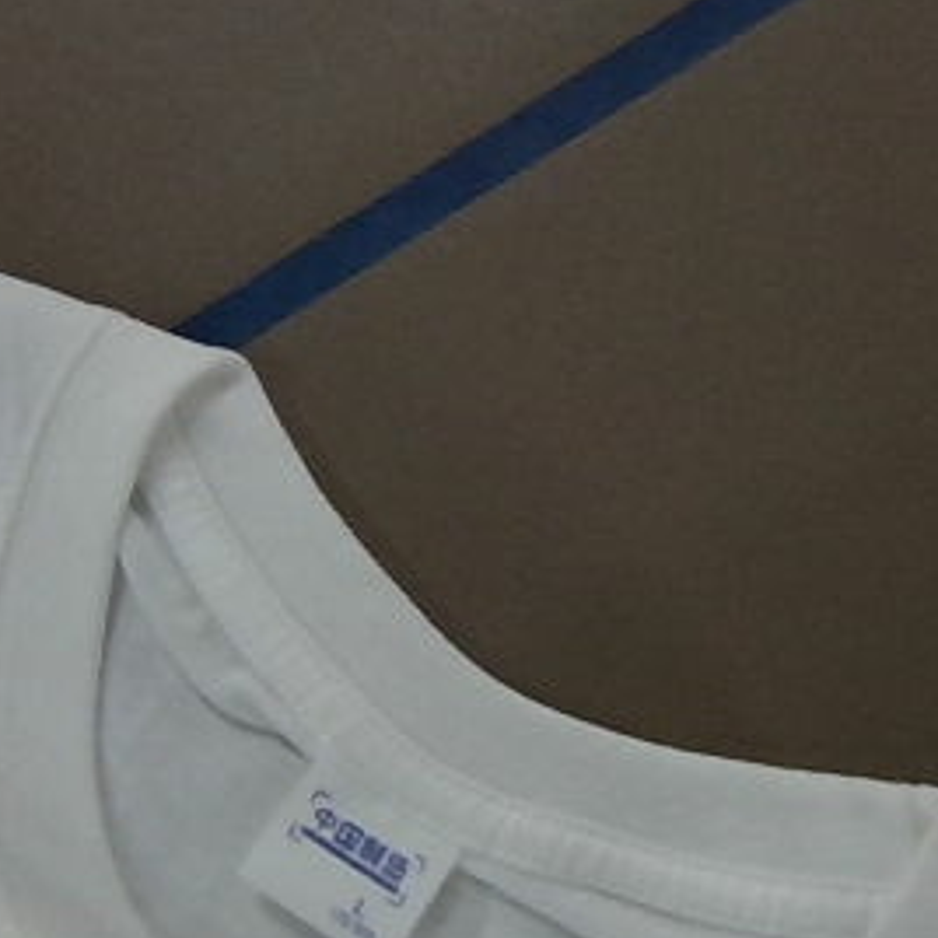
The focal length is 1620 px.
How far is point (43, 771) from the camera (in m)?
0.28
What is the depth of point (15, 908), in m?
0.28
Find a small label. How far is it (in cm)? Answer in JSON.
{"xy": [337, 859], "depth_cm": 27.5}
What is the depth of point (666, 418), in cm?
28.7
